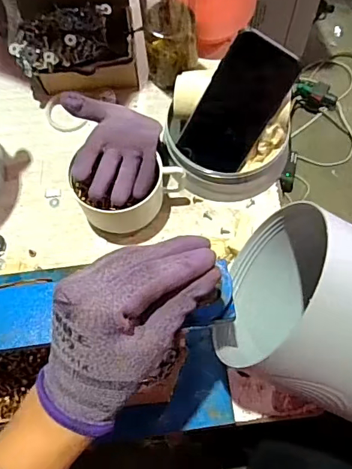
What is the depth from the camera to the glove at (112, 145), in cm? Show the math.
Edge pixels: (104, 101), (104, 209)
True span across the line of sight ~ 12.7 cm
Span in the image = 209 - 101 = 108 px
Focal length ~ 450 px
Distance from the camera = focal length * true span / span in the image = 450 * 12.7 / 108 = 52.9 cm
